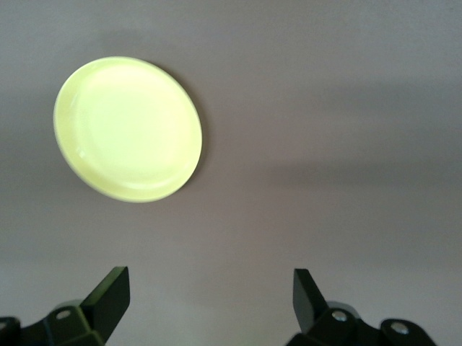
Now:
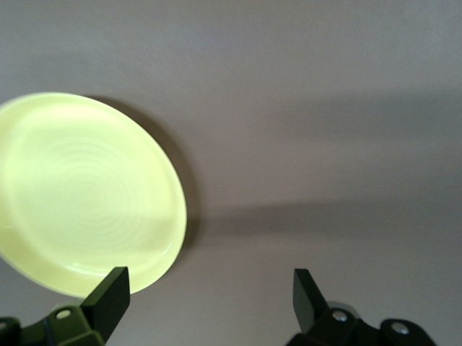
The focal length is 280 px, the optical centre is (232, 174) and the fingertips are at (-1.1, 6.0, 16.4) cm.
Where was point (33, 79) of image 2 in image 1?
[102, 47]
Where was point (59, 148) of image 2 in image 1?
[116, 96]
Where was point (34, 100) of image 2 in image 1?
[104, 62]
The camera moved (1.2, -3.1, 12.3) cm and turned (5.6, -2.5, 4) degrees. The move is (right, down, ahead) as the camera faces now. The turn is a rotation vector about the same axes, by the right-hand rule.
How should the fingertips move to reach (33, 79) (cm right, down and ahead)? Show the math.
Match in image 1: (102, 47)
Lens distortion: small
Without the rotation = (102, 47) rotated by (-5.6, 2.5, -4) degrees = (114, 89)
Parallax in x = 114 − 33 = 81 px
Pixels from centre = 114 − 232 = -118 px
Depth = (focal length × move right − pixels from centre × move ahead) ÷ parallax = (280 × 1.2 − (-118) × 12.3) ÷ 81 = (336 − (-1451.4)) ÷ 81 = 1787.4 ÷ 81 = 22.1 cm
Right of the camera ≈ -15.9 cm
Down from the camera ≈ -7.6 cm
Offset = (right, down, depth) − fingertips = (-15.9, -7.6, 22.1) − (-1.1, 6.0, 16.4) = (-14.8, -13.6, 5.7) cm
If I closed now, would that point be between the fingertips? no
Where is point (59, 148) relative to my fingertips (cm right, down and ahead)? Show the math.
Match in image 1: (116, 96)
Lens distortion: small
Without the rotation = (116, 96) rotated by (-5.6, 2.5, -4) degrees = (128, 133)
Parallax in x = 128 − 59 = 69 px
Pixels from centre = 128 − 232 = -104 px
Depth = (focal length × move right − pixels from centre × move ahead) ÷ parallax = (280 × 1.2 − (-104) × 12.3) ÷ 69 = (336 − (-1279.2)) ÷ 69 = 1615.2 ÷ 69 = 23.4 cm
Right of the camera ≈ -14.6 cm
Down from the camera ≈ -2.1 cm
Offset = (right, down, depth) − fingertips = (-14.6, -2.1, 23.4) − (-1.1, 6.0, 16.4) = (-13.5, -8.1, 7.0) cm
If I closed now, would that point be between the fingertips? no
